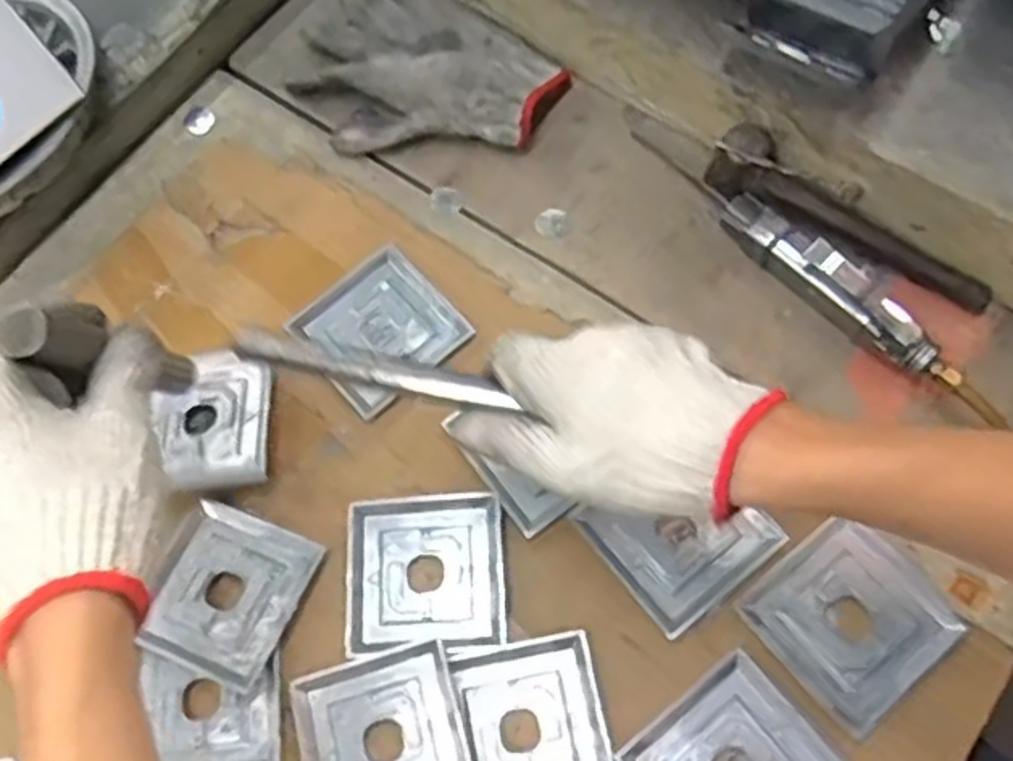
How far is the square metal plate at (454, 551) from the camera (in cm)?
52.3
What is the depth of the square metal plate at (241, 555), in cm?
52.6
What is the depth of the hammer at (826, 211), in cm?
57.1
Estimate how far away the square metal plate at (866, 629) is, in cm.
49.1
